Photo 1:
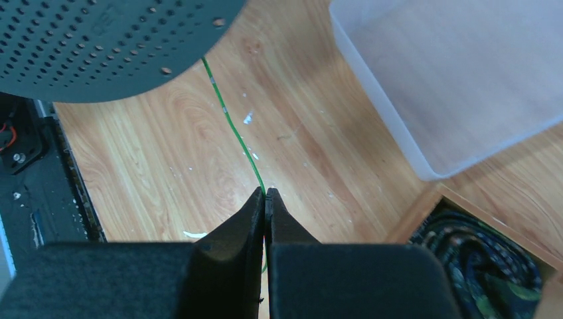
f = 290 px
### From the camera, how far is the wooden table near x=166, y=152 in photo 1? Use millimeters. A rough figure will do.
approximately 337 millimeters

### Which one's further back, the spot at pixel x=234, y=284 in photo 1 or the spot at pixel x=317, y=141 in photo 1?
the spot at pixel x=317, y=141 in photo 1

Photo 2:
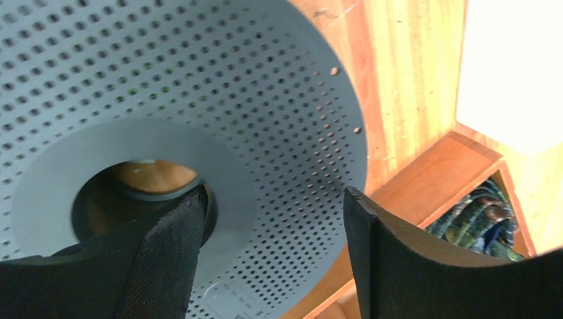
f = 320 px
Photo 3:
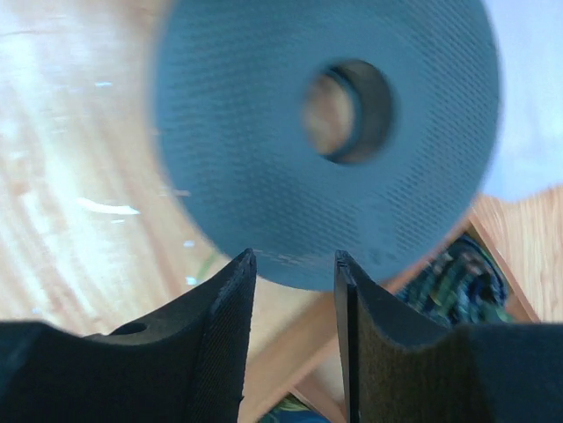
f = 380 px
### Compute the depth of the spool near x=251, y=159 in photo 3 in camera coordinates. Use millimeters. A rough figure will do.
approximately 190 millimeters

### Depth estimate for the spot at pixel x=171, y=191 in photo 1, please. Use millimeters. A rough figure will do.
approximately 327 millimeters

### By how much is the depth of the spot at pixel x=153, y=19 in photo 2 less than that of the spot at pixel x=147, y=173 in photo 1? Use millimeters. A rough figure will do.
244 millimeters

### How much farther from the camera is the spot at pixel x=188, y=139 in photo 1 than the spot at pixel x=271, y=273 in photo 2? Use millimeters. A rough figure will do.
169 millimeters

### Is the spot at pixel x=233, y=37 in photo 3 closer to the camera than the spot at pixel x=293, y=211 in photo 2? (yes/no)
no

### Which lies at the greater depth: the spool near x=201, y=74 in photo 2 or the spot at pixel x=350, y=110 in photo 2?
the spot at pixel x=350, y=110 in photo 2

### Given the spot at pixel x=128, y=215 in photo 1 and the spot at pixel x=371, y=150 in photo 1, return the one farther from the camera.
the spot at pixel x=128, y=215 in photo 1

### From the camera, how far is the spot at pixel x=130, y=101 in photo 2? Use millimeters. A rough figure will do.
approximately 104 millimeters

